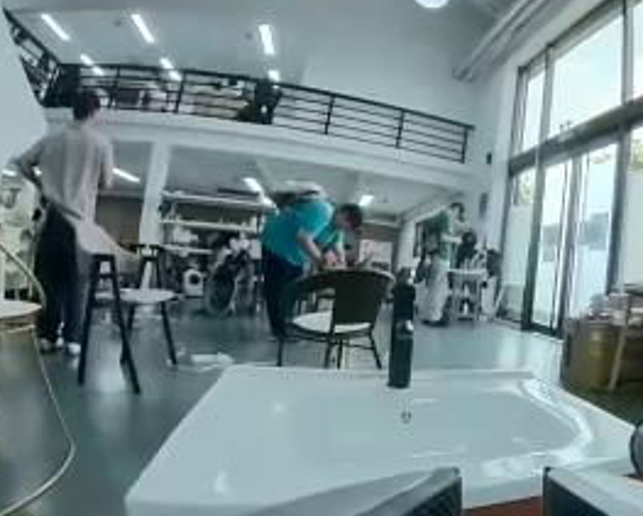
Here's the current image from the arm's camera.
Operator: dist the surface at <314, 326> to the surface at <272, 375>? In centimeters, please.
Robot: 112.6
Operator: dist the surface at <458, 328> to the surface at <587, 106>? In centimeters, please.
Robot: 325.0
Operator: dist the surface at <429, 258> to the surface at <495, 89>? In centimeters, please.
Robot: 333.6
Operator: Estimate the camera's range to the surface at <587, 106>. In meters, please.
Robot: 3.511
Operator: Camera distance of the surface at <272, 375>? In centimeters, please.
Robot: 65.0
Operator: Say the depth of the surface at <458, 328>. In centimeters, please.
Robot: 426.1
